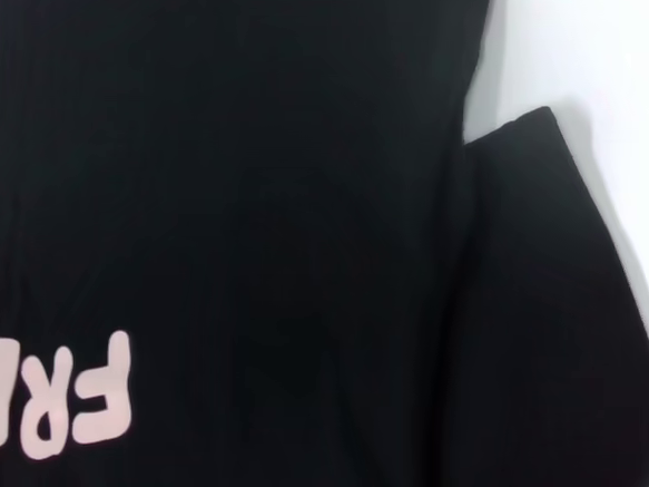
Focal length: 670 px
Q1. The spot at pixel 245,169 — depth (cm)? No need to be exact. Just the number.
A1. 30

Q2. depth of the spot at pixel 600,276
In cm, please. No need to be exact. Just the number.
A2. 21

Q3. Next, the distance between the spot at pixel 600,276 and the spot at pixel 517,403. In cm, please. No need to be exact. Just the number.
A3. 5

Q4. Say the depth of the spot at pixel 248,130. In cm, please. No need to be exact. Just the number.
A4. 30

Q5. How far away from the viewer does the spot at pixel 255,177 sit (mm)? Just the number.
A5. 294

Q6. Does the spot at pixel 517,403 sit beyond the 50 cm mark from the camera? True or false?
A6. False

